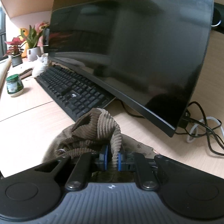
front-most of the worktop at (29, 124), the keyboard at (74, 91):
worktop
the jar at (13, 85) depth estimate (mm):
427
the monitor at (127, 52) camera distance (mm):
220
the surface at (169, 126) depth estimate (mm):
194
the surface at (89, 68) z-depth (mm):
340
the surface at (122, 48) range from camera (mm):
226
straight-line distance the monitor at (127, 52) to the worktop at (29, 124) (mm):
320
